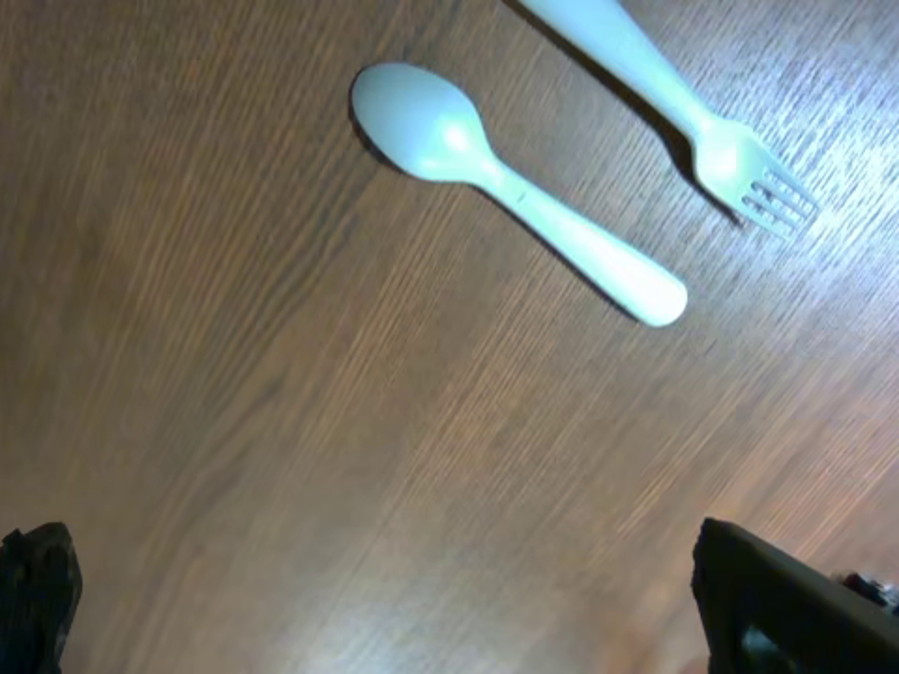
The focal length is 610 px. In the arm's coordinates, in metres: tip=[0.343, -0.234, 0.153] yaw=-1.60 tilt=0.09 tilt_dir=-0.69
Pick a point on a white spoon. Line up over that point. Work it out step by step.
White spoon: at (416, 113)
Spot straight below the gripper: (351, 280)
Offset right in the image ≈ 0.024 m
Offset up in the image ≈ 0.065 m
Image right, in the arm's axes = (cos(yaw), sin(yaw)) = (cos(-1.60), sin(-1.60)) = (-0.029, -1.000)
Image up, in the arm's axes = (-sin(yaw), cos(yaw)) = (1.000, -0.029)
Move = offset right × image right + offset up × image up = 0.024 × (-0.029, -1.000) + 0.065 × (1.000, -0.029) = (0.064, -0.026) m
Target = tip + move = (0.343, -0.234) + (0.064, -0.026) = (0.407, -0.260) m
Distance to move = √(0.064² + (-0.026)²) = 0.069 m
Lined up to begin with (within 0.02 m)? 0.069 ≥ 0.02, so no
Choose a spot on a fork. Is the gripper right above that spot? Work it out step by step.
Fork: at (744, 176)
Spot straight below the gripper: (351, 280)
Offset right in the image ≈ 0.151 m
Offset up in the image ≈ 0.042 m
Image right, in the arm's axes = (cos(yaw), sin(yaw)) = (cos(-1.60), sin(-1.60)) = (-0.029, -1.000)
Image up, in the arm's axes = (-sin(yaw), cos(yaw)) = (1.000, -0.029)
Move = offset right × image right + offset up × image up = 0.151 × (-0.029, -1.000) + 0.042 × (1.000, -0.029) = (0.038, -0.152) m
Target = tip + move = (0.343, -0.234) + (0.038, -0.152) = (0.381, -0.386) m
Distance to move = √(0.038² + (-0.152)²) = 0.157 m
Lined up (within 0.02 m)? 0.157 ≥ 0.02, so no
